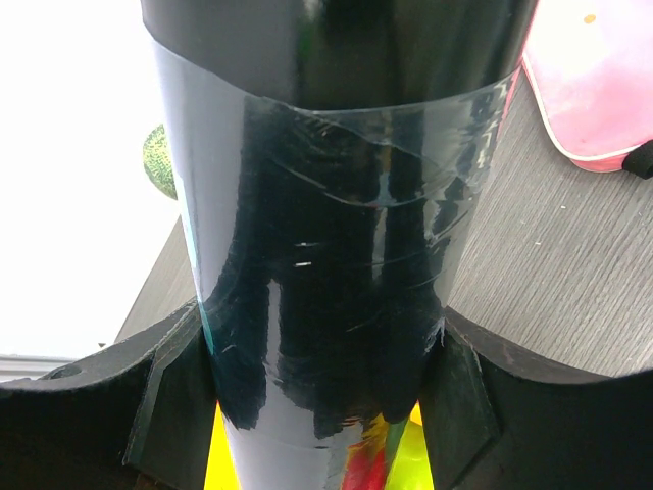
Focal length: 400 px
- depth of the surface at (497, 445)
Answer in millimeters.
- 71 mm
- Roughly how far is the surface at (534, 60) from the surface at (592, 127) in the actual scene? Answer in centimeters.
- 8.7 cm
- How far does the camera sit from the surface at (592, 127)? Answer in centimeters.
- 29.7 cm
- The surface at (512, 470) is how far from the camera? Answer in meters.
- 0.070 m
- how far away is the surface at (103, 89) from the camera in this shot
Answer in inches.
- 22.1 in
